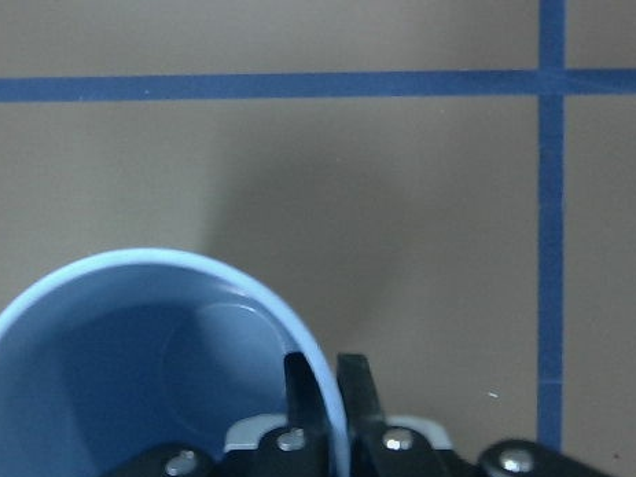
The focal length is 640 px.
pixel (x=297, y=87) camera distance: 25 centimeters
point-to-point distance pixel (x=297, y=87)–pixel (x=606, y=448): 19 centimeters
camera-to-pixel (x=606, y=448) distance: 26 centimeters
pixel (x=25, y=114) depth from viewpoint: 25 centimeters
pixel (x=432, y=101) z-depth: 25 centimeters
